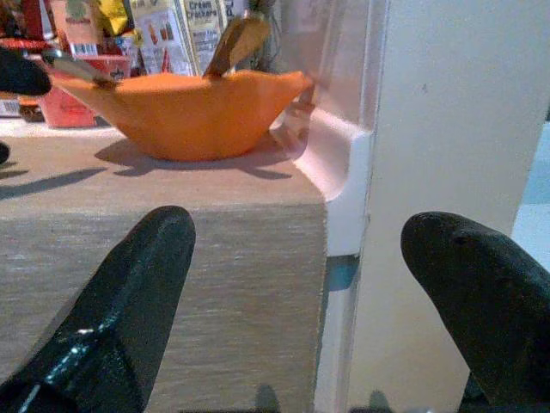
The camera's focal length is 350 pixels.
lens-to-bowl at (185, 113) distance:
21.1 cm
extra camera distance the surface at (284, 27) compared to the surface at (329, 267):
19.2 cm
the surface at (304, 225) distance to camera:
18.7 cm
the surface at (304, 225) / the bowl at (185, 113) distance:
10.0 cm
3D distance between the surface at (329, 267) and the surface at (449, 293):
12.3 cm
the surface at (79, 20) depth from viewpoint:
43.5 cm
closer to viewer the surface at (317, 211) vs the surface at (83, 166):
the surface at (317, 211)
